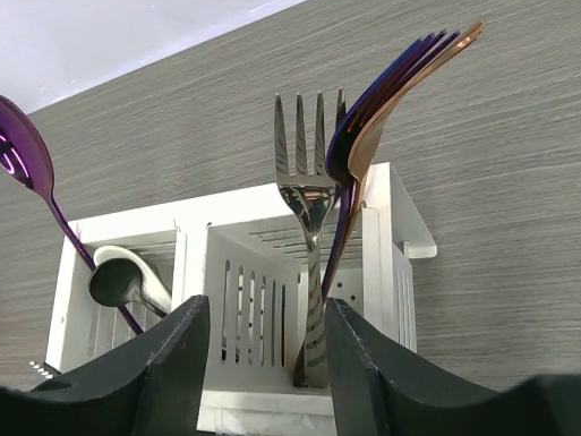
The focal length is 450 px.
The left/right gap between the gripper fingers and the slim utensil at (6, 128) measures 5.3 inches left.
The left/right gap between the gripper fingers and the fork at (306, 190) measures 0.6 inches right.
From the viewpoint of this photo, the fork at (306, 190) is 6.7 inches away.
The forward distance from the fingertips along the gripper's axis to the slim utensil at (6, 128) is 4.4 inches.
